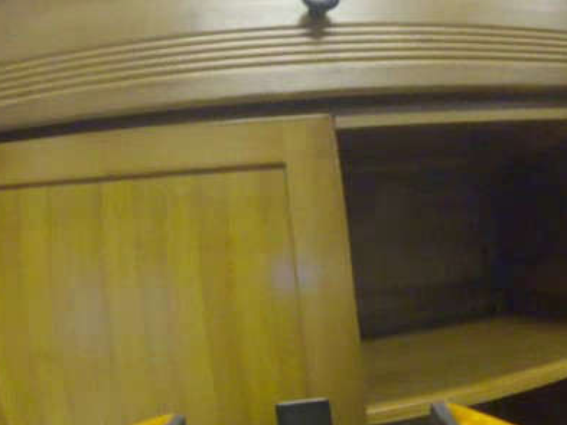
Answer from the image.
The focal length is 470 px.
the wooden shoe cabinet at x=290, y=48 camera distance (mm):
229
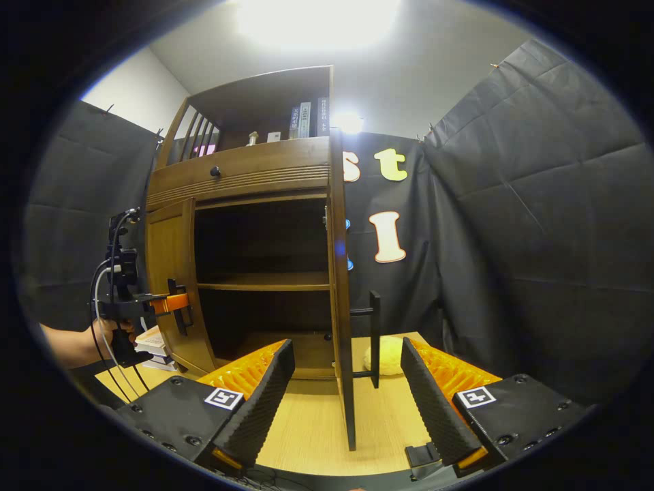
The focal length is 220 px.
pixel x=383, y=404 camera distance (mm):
428
